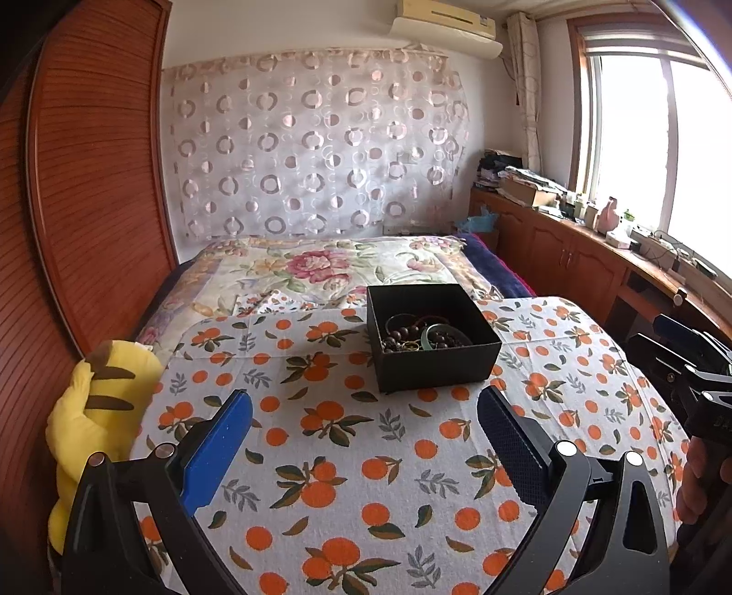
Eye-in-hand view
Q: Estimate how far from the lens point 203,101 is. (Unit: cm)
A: 134.2 centimeters
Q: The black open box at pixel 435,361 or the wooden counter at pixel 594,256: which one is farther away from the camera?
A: the wooden counter
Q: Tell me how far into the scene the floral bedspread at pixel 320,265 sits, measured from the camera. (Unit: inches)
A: 46.0 inches
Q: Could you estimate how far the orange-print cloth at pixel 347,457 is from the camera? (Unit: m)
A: 0.221 meters
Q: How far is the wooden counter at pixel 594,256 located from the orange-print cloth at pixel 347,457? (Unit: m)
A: 1.498 meters
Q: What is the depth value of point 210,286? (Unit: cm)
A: 92.9 centimeters
